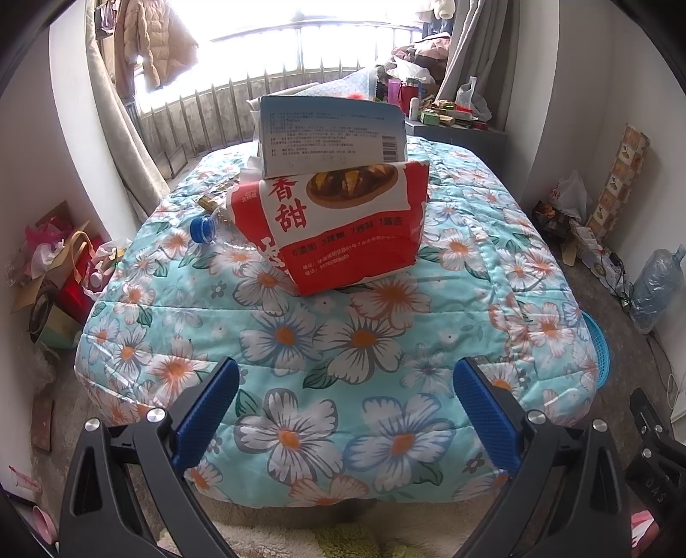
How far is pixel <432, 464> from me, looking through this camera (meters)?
0.138 meters
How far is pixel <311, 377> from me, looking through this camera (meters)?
0.183 meters
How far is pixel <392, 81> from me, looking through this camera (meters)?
0.926 meters
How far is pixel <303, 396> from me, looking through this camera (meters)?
0.174 meters
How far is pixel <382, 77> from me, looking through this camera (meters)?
1.278 meters
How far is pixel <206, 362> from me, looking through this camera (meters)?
0.190 meters
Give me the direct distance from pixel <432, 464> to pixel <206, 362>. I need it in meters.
0.187 meters
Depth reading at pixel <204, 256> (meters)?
0.263 meters
